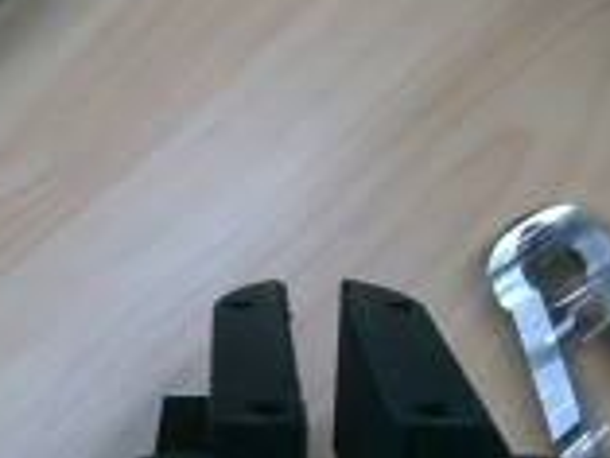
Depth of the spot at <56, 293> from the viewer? approximately 12.7 cm
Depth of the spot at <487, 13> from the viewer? approximately 17.1 cm
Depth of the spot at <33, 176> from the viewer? approximately 13.9 cm
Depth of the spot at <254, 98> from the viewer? approximately 15.3 cm
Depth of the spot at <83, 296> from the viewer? approximately 12.7 cm
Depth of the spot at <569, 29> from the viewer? approximately 17.0 cm
